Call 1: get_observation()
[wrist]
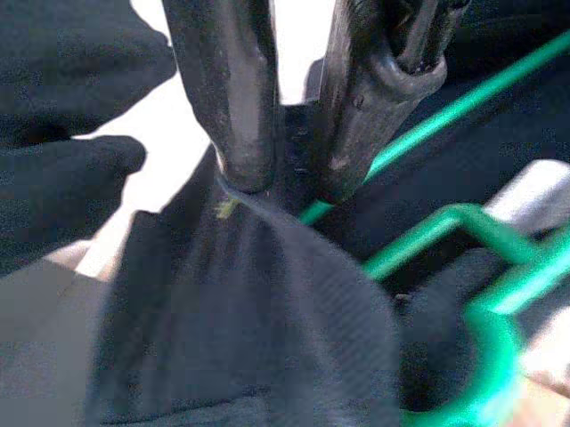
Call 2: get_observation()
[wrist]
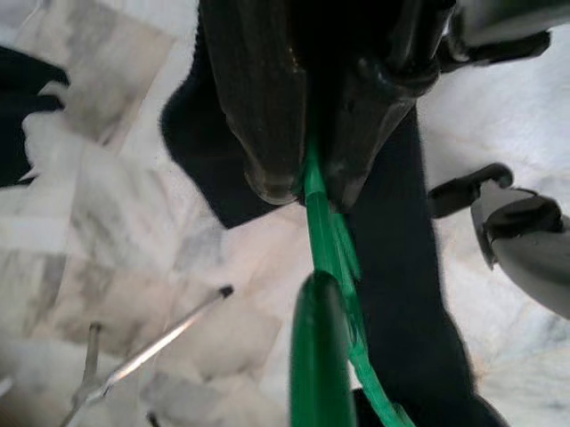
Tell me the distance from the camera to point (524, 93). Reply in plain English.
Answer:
Point (524, 93) has a depth from the camera of 0.681 m.
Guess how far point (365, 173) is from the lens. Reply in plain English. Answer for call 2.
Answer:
Measured from the camera, point (365, 173) is 0.074 m away.
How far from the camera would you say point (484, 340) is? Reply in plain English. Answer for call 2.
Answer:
Point (484, 340) is at a depth of 0.867 m.
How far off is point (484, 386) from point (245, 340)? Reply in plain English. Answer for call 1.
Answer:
Going straight from point (245, 340) to point (484, 386) covers 0.054 m.
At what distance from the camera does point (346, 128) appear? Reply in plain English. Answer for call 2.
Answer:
The distance between the camera and point (346, 128) comes out to 0.062 m.
